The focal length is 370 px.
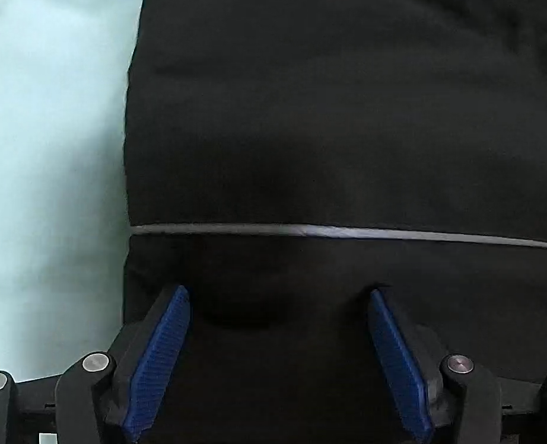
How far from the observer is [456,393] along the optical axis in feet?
0.22

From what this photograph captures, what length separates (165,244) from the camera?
0.412 feet

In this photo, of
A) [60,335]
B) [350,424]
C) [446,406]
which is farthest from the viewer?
[60,335]

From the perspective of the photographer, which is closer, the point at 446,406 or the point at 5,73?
the point at 446,406

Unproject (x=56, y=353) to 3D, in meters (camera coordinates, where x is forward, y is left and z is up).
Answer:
(0.147, 0.105, -0.065)

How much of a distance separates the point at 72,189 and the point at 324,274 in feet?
0.43

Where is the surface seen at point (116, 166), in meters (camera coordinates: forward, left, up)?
(0.176, 0.082, 0.028)

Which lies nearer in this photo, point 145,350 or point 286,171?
point 145,350

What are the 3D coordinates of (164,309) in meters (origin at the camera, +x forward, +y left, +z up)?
(0.101, 0.032, -0.026)

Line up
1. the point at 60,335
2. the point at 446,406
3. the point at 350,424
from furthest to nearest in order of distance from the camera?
the point at 60,335 → the point at 350,424 → the point at 446,406

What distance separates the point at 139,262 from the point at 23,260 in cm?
8.2

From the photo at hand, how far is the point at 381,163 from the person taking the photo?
0.439ft

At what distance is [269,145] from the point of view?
0.413ft

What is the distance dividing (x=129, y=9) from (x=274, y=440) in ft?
0.81

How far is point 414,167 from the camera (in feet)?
0.45

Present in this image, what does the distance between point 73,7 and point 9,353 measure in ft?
0.70

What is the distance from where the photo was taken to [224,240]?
124 millimetres

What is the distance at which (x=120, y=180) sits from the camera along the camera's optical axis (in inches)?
6.89

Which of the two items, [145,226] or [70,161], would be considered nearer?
[145,226]

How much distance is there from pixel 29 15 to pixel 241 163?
199 mm

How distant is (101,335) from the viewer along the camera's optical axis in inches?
6.09

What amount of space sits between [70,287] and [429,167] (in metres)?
0.17

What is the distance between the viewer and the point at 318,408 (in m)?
0.12
